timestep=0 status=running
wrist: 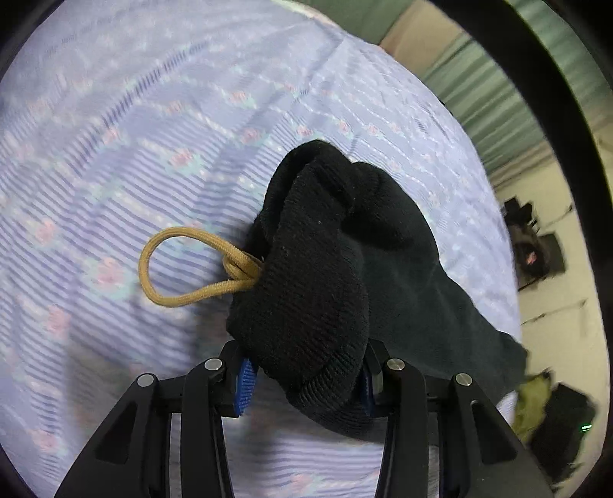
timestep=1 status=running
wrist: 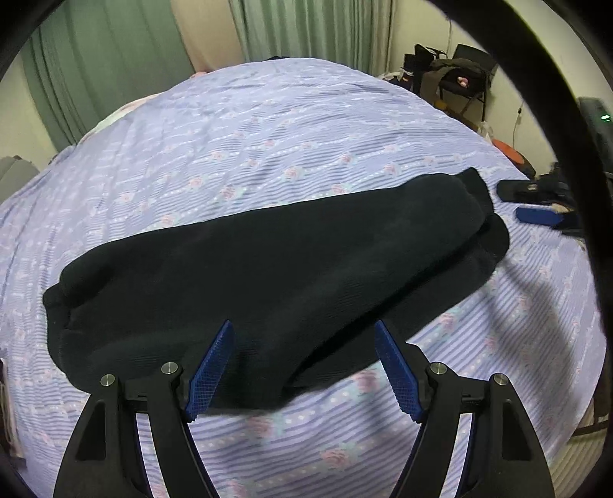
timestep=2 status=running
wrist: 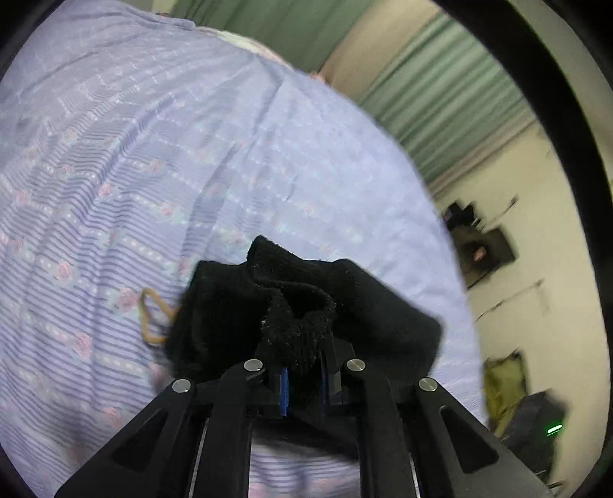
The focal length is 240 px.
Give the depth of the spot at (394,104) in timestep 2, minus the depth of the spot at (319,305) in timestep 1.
1.459 metres

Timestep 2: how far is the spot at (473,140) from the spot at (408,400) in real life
2.624 metres

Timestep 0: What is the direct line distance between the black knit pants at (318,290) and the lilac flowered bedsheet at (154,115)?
0.194 metres

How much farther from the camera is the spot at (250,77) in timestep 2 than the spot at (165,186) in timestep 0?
0.344 metres

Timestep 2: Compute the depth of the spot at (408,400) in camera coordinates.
0.062 metres

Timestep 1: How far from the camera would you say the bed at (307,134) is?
0.340 metres

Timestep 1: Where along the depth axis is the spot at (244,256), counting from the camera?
0.179 metres

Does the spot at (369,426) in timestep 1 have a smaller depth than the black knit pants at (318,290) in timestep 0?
no

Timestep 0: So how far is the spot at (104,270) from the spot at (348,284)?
0.136 metres

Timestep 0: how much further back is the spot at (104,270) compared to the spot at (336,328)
0.023 metres

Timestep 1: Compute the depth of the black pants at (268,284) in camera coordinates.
0.167 metres

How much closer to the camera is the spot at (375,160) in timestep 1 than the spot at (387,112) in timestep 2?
1.380 metres

